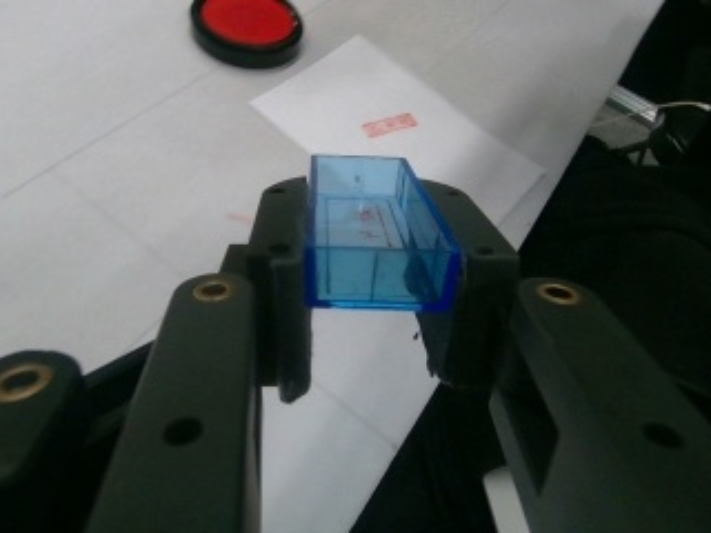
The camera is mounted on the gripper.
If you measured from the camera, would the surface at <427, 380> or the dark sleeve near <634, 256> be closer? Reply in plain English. Measured from the camera, the closer of the surface at <427, 380> and the dark sleeve near <634, 256> is the surface at <427, 380>.
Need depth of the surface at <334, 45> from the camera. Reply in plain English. The photo places the surface at <334, 45> at a depth of 31.6 centimeters.
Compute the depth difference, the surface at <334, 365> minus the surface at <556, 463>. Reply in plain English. Behind the surface at <556, 463>, at a greater camera distance, sits the surface at <334, 365>, by 14.0 centimeters.
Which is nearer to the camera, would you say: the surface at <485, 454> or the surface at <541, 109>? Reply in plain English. In this photo, of the surface at <485, 454> and the surface at <541, 109>, the one closer to the camera is the surface at <485, 454>.
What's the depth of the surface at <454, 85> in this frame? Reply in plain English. Along the camera's viewing axis, the surface at <454, 85> is 32.6 centimeters out.
